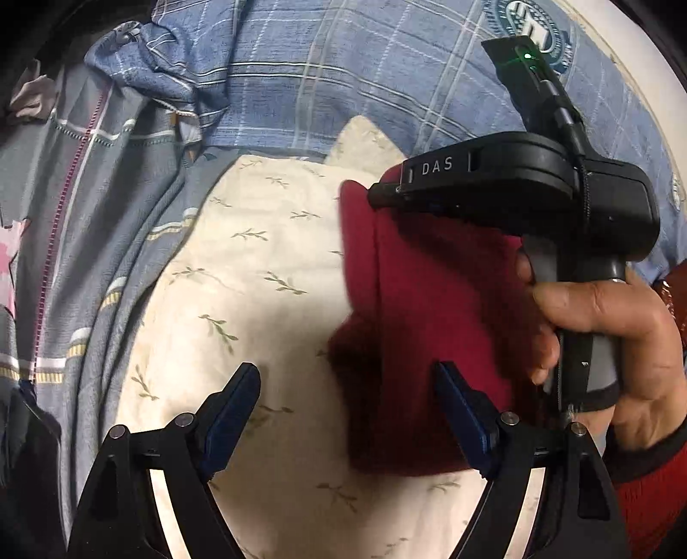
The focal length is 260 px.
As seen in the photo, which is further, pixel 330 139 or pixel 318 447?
pixel 330 139

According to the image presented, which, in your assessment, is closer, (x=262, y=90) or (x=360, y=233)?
(x=360, y=233)

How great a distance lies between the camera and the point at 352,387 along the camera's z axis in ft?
0.437

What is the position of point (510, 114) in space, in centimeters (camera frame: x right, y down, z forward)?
(20.4, -22.2, 22.4)

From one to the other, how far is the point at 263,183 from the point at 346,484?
234 millimetres

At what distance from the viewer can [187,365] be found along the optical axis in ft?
0.393

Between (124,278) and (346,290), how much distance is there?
152mm

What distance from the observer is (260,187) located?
212 millimetres

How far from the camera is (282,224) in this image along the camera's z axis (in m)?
0.191

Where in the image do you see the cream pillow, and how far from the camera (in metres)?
(241, 275), 0.155 metres

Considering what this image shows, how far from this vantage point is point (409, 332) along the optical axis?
0.418ft

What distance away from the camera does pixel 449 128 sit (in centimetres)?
24.4

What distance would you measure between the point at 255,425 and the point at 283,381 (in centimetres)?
2.7

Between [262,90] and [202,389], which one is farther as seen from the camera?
[262,90]

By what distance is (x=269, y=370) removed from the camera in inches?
5.08

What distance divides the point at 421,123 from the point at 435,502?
340 millimetres

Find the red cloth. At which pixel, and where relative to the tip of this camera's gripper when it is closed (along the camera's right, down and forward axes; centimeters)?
[434,310], offset (4.8, -2.6, 0.7)

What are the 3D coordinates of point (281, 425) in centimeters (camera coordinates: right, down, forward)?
(-3.1, 6.4, 11.4)

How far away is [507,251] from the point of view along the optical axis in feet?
0.590
